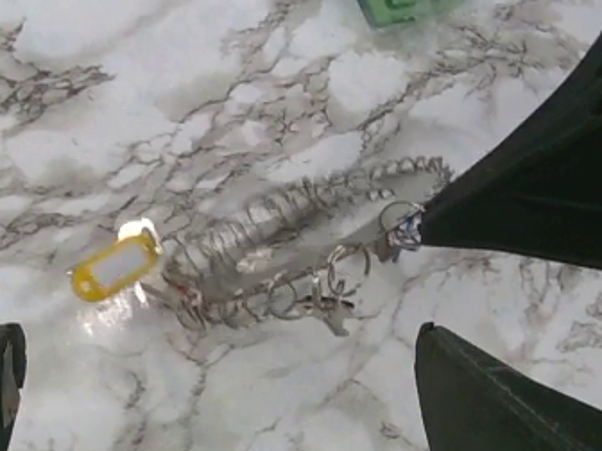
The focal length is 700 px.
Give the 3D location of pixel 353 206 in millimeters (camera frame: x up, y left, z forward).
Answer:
(11, -33, 448)

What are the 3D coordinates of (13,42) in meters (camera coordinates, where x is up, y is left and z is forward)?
(0.102, 0.160, 0.382)

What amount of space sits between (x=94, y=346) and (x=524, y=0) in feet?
1.42

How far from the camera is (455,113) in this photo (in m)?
0.51

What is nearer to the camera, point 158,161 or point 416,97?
point 158,161

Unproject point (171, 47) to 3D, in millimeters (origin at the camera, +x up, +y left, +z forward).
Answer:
(108, 79, 424)

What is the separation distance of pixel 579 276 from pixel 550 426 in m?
0.46

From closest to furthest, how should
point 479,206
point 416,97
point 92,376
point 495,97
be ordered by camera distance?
point 479,206
point 92,376
point 416,97
point 495,97

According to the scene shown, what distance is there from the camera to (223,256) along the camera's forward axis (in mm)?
398

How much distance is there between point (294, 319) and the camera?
406mm

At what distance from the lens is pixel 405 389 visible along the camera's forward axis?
42.6 cm

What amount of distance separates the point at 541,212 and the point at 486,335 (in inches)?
8.75

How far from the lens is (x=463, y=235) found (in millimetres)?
271

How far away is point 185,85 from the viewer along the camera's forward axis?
0.42 m

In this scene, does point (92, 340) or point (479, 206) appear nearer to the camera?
point (479, 206)

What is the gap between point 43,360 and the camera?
340 millimetres

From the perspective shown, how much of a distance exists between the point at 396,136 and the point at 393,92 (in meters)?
0.03

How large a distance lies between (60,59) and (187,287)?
14.8 centimetres

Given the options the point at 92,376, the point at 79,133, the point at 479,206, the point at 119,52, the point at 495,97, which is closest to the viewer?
the point at 479,206

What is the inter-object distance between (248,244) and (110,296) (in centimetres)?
8.7

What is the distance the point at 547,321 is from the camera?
49.0cm

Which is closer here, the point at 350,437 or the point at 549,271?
the point at 350,437

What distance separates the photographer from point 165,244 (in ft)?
1.27
